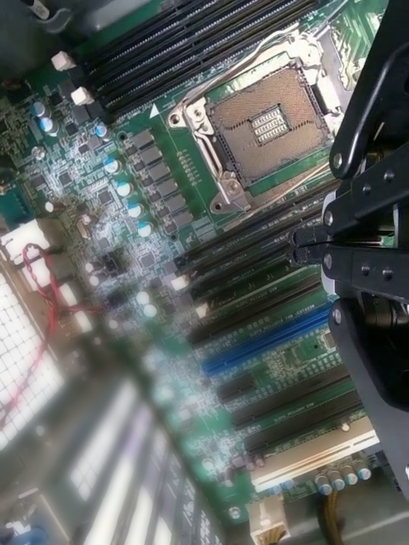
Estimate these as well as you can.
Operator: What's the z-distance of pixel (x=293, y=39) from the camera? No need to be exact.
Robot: The camera is 18 cm from pixel (x=293, y=39).
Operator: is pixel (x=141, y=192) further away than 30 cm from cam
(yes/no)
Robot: No
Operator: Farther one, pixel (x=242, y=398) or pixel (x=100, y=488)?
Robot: Pixel (x=242, y=398) is more distant.
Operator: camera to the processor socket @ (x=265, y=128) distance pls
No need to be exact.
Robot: The processor socket @ (x=265, y=128) sits about 19 cm away.
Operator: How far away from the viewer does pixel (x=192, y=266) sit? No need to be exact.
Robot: Its depth is about 20 cm.
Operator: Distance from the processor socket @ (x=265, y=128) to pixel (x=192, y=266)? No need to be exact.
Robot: Straight line: 9 cm.
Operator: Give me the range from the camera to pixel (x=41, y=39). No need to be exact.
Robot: It's roughly 18 cm from the lens.
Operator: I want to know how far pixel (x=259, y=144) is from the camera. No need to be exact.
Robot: Pixel (x=259, y=144) sits about 19 cm away.
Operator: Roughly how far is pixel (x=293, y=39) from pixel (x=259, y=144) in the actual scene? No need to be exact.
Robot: Around 6 cm, point to point.
